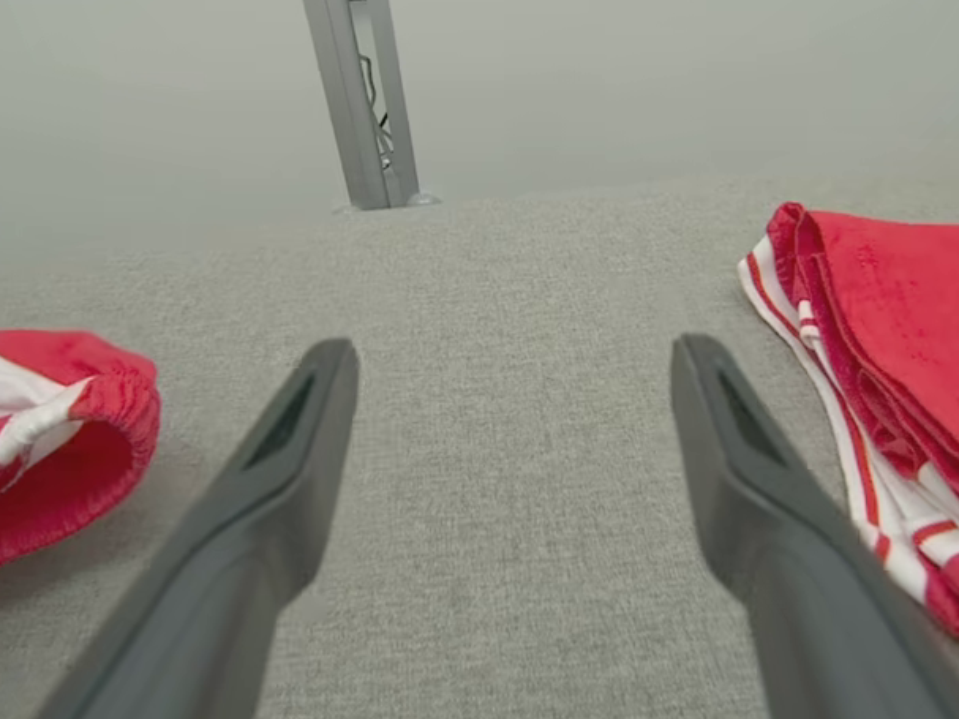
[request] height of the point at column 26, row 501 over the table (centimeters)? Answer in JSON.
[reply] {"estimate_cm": 2.8}
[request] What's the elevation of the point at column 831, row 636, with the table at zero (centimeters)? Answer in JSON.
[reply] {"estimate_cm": 11.9}
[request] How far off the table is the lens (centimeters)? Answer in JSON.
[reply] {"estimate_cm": 18.0}
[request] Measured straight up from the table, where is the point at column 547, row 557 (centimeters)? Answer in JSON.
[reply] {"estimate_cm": 0.0}
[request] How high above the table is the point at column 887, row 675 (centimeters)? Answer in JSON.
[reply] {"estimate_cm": 11.9}
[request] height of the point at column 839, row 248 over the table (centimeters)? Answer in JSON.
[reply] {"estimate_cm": 3.9}
